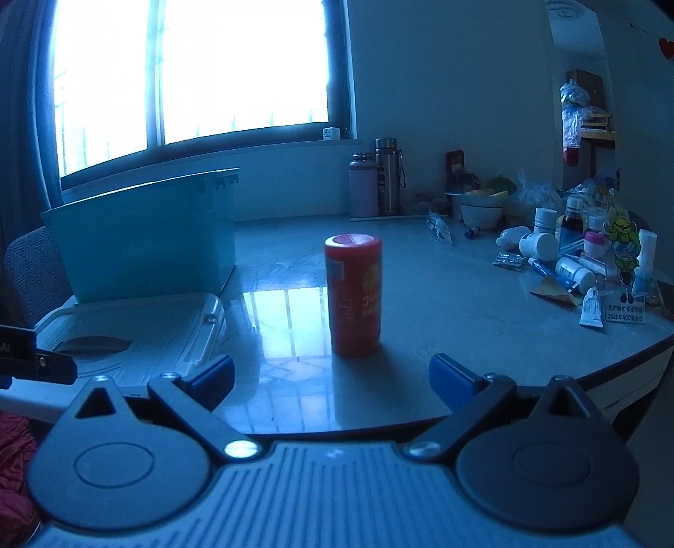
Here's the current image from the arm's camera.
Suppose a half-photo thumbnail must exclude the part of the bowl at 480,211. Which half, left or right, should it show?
left
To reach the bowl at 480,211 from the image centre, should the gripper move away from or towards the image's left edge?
away from
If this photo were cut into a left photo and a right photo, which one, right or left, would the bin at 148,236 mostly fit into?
left
